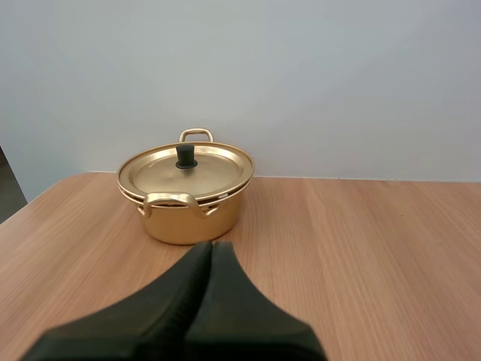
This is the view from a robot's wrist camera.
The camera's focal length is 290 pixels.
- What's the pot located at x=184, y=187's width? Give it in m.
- Approx. 0.156 m
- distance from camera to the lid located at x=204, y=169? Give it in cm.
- Approx. 36.5 cm
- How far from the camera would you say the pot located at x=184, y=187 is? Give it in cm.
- Approx. 32.2 cm
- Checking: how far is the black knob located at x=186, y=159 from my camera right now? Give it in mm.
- Approx. 361 mm
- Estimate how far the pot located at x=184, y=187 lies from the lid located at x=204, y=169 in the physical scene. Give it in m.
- Approx. 0.050 m
